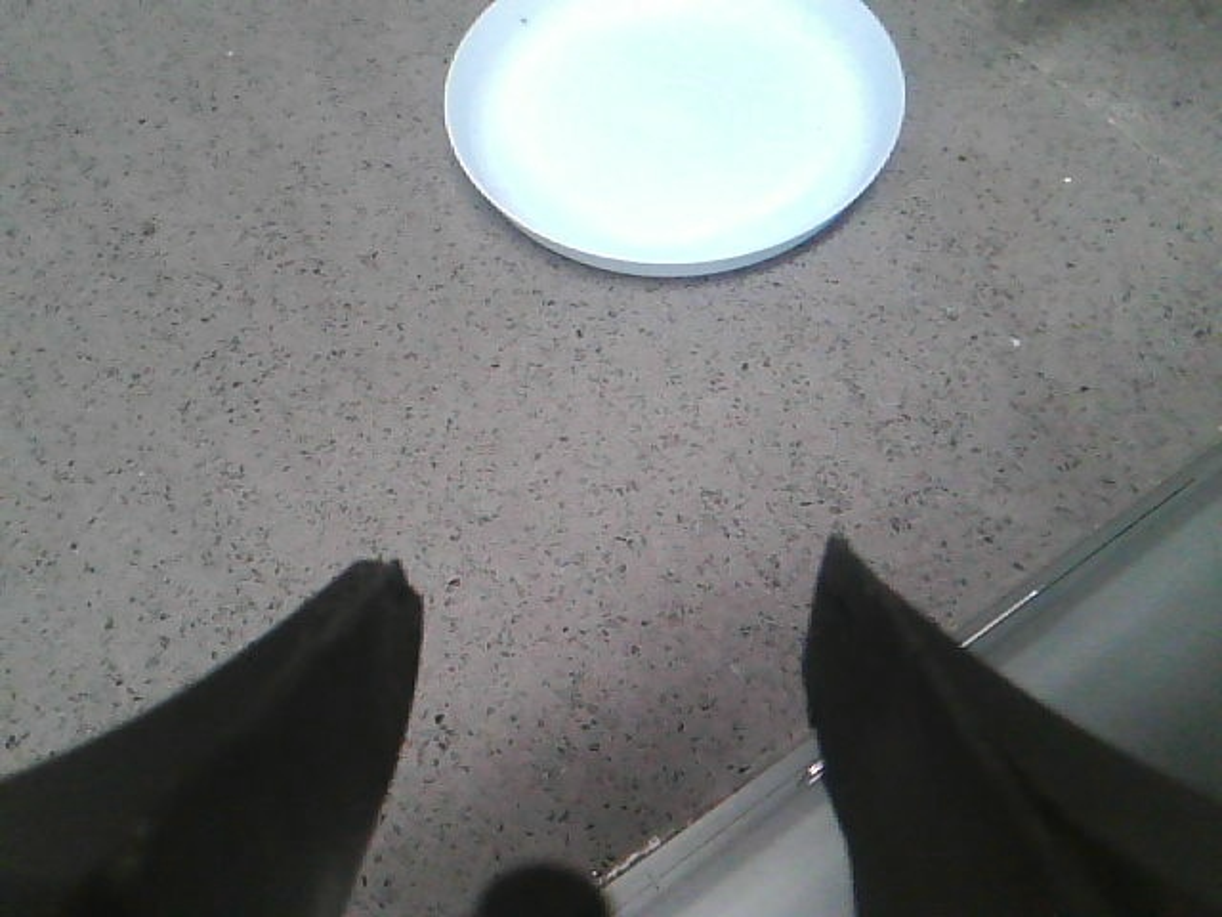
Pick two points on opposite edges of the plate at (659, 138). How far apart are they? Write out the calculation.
Real size ≈ 17.3 cm
Opposite edges: (451, 138), (896, 138)
Apparent size = 896 - 451 = 445 px
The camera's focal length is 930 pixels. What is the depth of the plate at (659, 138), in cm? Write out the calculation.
Depth = focal length · real size / apparent size = 930 · 17.3 / 445 = 36.2 cm
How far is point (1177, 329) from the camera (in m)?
0.333
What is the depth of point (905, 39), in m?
0.413
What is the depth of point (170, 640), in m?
0.294
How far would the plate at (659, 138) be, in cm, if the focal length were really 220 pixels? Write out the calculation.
Depth = focal length · real size / apparent size = 220 · 17.3 / 445 = 8.6 cm
